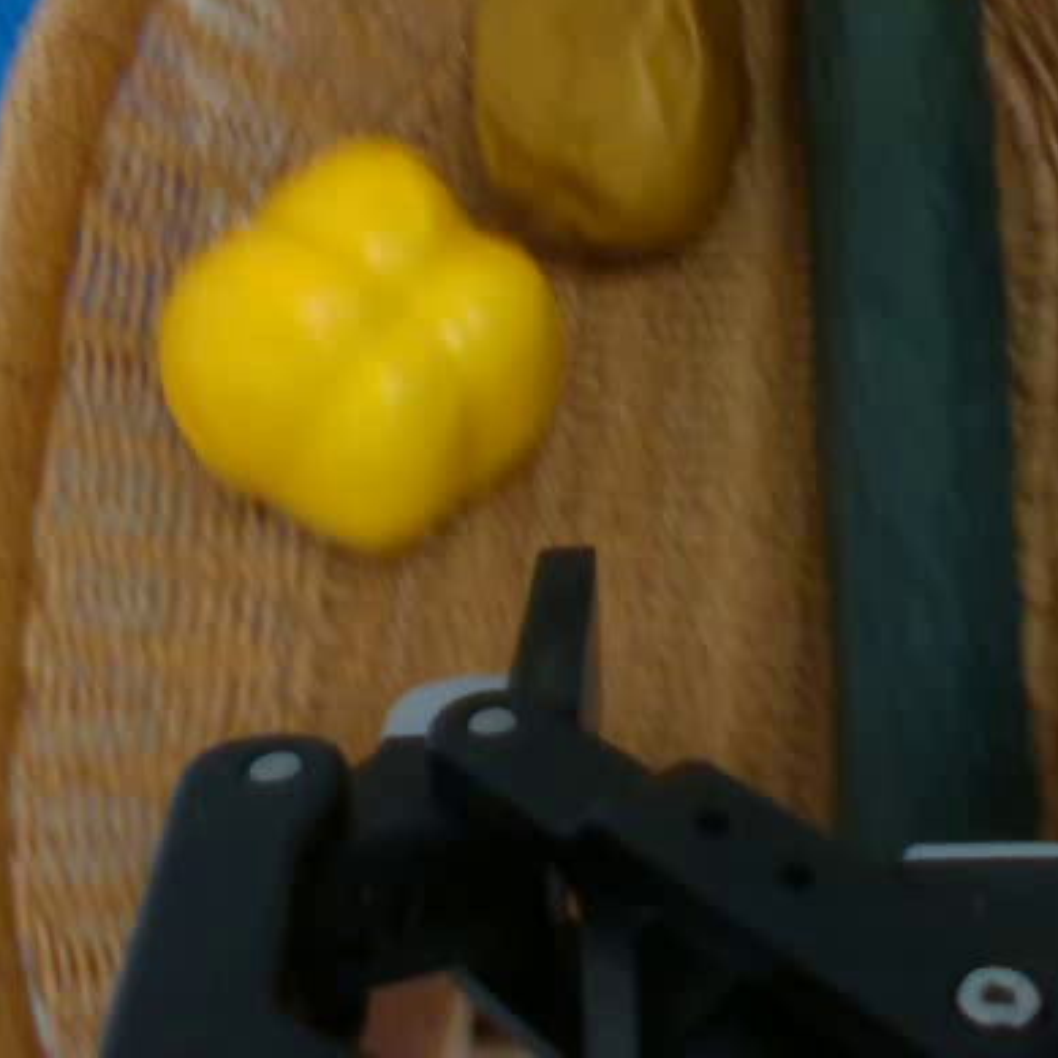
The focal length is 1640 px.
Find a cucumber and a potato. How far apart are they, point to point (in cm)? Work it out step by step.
Cucumber: at (909, 379), depth: about 30.4 cm
Potato: at (607, 33), depth: about 33.7 cm
Difference across the image: about 9.1 cm
Depth difference = 33.7 - 30.4 = 3.3 cm
Straight-line distance = sqrt(difference across the image^2 + depth difference^2) = sqrt(9.1^2 + 3.3^2) = 9.7 cm
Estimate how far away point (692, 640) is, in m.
0.359
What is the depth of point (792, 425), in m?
0.362
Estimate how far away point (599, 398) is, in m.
0.379
